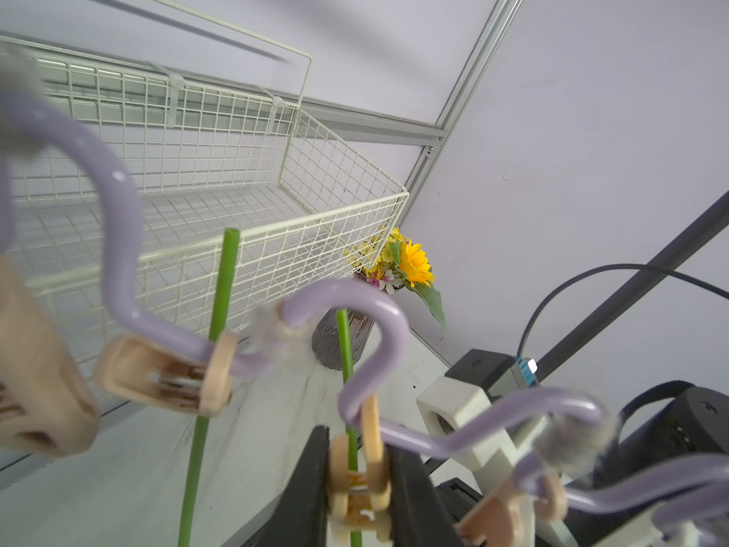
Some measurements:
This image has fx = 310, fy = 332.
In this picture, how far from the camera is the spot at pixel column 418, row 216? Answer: Depth: 29.7 inches.
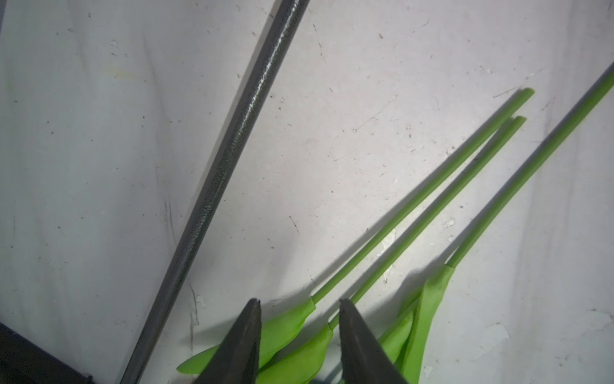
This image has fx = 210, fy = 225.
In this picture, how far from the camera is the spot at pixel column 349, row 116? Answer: Depth: 5.3 inches.
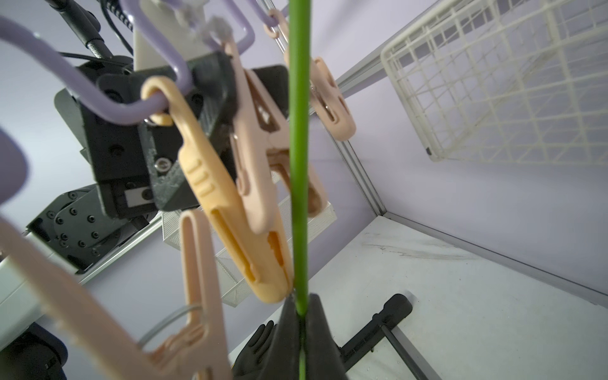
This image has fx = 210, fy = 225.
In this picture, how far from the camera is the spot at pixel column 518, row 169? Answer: Depth: 11.2 inches.
